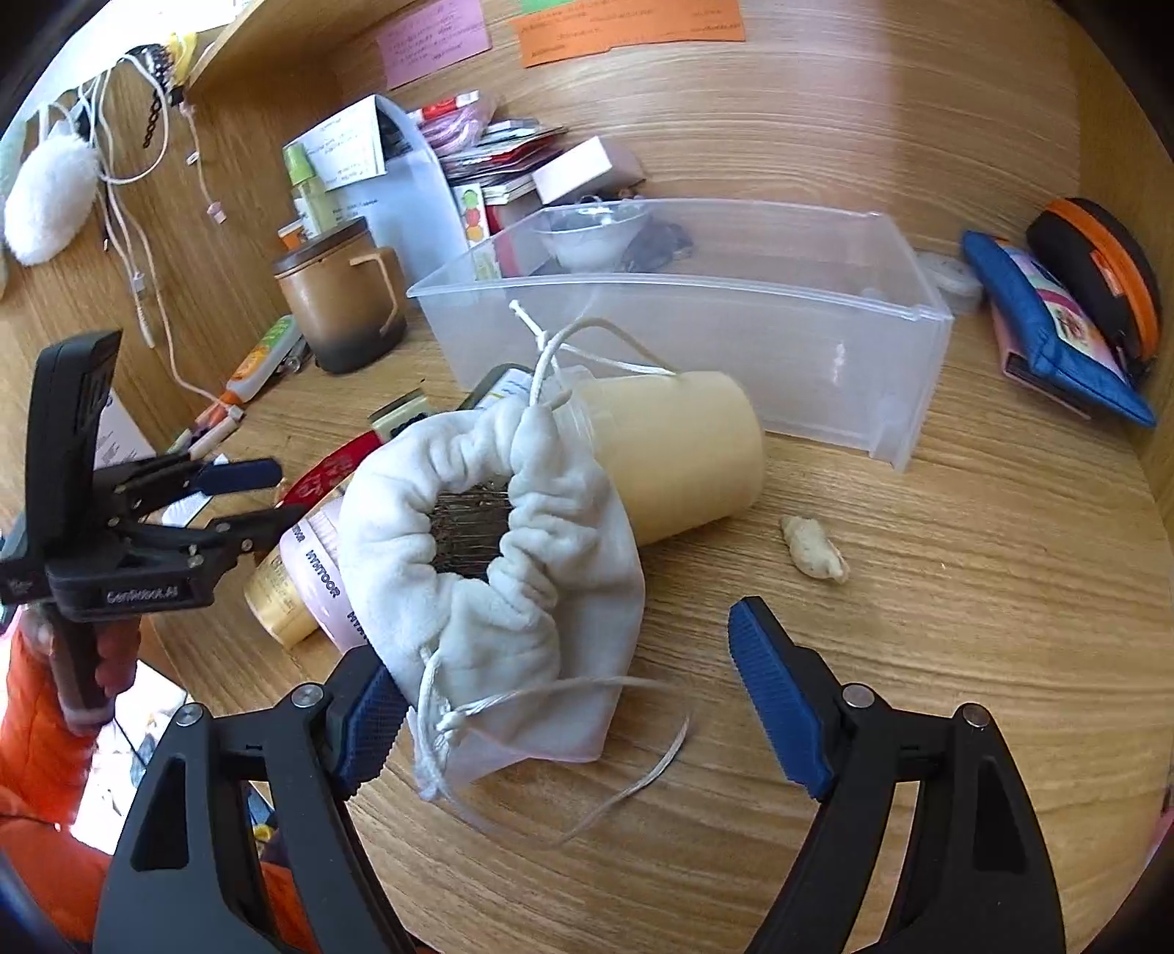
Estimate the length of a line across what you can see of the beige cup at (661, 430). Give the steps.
True size ~ 5.3 cm
Edges: (642, 375), (695, 526)
Apparent size = sqrt((695 - 642)**2 + (526 - 375)**2) = 160 px
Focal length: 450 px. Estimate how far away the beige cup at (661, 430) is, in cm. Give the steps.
Depth = focal length * true size / apparent size = 450 * 5.3 / 160 = 14.9 cm
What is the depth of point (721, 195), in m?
0.331
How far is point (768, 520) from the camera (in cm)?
16.5
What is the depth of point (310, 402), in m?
0.320
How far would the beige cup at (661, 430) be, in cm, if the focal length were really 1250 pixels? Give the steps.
Depth = focal length * true size / apparent size = 1250 * 5.3 / 160 = 41.4 cm
